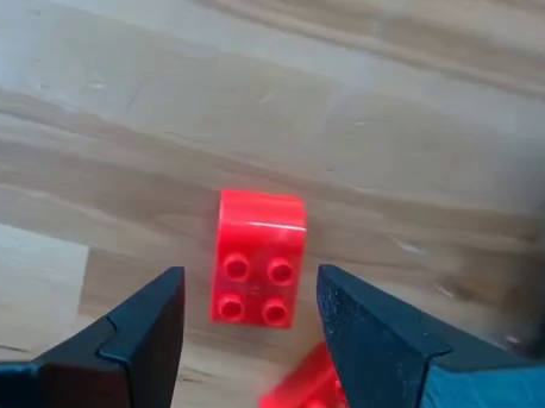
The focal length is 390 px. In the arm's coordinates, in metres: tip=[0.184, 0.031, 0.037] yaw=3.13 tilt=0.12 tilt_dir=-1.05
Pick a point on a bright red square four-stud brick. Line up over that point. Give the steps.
Bright red square four-stud brick: at (261, 274)
Where the gripper would land: (253, 243)
Gap right in the image ≈ 0.003 m
Gap up in the image ≈ -0.012 m
Image right, in the arm's axes = (cos(yaw), sin(yaw)) = (cos(3.13), sin(3.13)) = (-1.000, 0.012)
Image up, in the arm's axes = (-sin(yaw), cos(yaw)) = (-0.012, -1.000)
Move = gap right × image right + gap up × image up = 0.003 × (-1.000, 0.012) + (-0.012) × (-0.012, -1.000) = (-0.003, 0.012) m
Goal = tip + move = (0.184, 0.031) + (-0.003, 0.012) = (0.181, 0.043) m
Distance to move = √((-0.003)² + 0.012²) = 0.012 m
Lined up already (within 0.02 m)? 0.012 < 0.02, so yes
